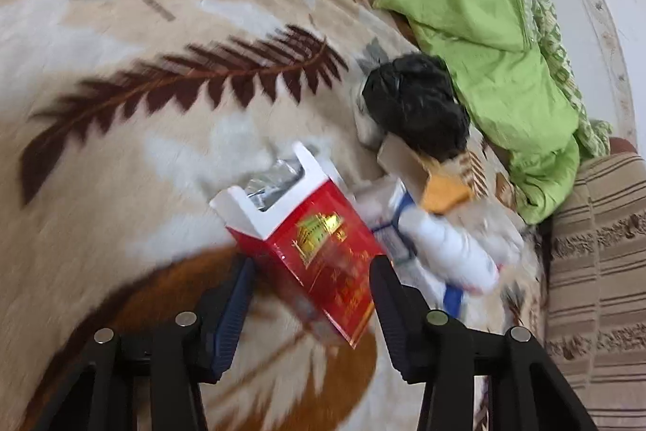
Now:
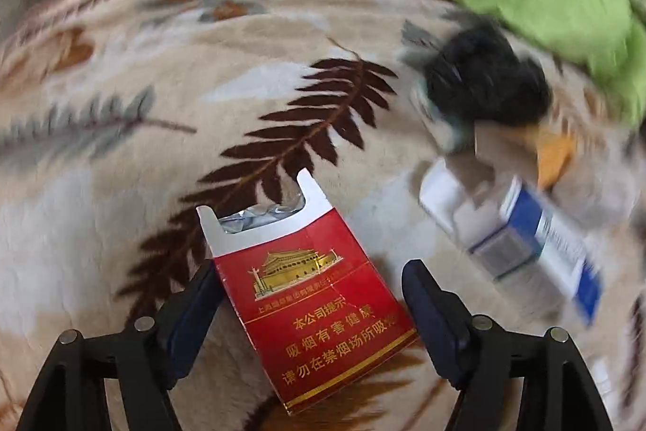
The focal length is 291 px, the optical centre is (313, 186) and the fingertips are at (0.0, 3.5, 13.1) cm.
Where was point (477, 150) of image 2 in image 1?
[380, 154]
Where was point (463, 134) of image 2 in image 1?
[380, 135]
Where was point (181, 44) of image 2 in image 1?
out of view
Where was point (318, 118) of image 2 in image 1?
[274, 63]
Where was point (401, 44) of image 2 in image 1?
[362, 53]
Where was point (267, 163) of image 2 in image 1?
[219, 72]
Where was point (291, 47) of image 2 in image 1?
[278, 3]
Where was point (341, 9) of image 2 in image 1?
[330, 1]
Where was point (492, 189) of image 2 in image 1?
[375, 186]
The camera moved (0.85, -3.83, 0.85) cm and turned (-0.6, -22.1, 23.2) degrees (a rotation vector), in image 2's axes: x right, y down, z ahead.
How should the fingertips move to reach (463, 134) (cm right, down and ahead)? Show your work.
Same point in image 1: (380, 135)
Lens distortion: noticeable, but triangulation still works here
Corrected for the turn = (380, 135) rotated by (0.6, 22.1, -23.2) degrees = (480, 72)
Parallax in y = 72 - 134 = -62 px
Pixels from centre = 72 - 186 = -114 px
Depth = (focal length * move down - pixels from centre * move ahead) / parallax = (291 * (-3.83) - (-114) * 0.85) / (-62) = (-1114.53 - (-96.9)) / (-62) = -1017.63 / (-62) = 16.4 cm
Right of the camera ≈ 9.5 cm
Down from the camera ≈ -3.3 cm
From the fingertips = (right, down, depth) - fingertips = (9.5, -3.3, 16.4) - (0.0, 3.5, 13.1) = (9.5, -6.8, 3.3) cm
Would closing now pinch that exact spot? no
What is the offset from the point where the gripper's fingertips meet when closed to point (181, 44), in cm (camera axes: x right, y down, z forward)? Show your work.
Same point in image 1: out of view, so can't triangulate
Depth ≈ 18.5 cm
Right of the camera ≈ -10.0 cm
Down from the camera ≈ -10.7 cm
From the fingertips = (right, down, depth) - fingertips = (-10.0, -10.7, 18.5) - (0.0, 3.5, 13.1) = (-10.0, -14.2, 5.4) cm
Would closing now pinch that exact spot? no
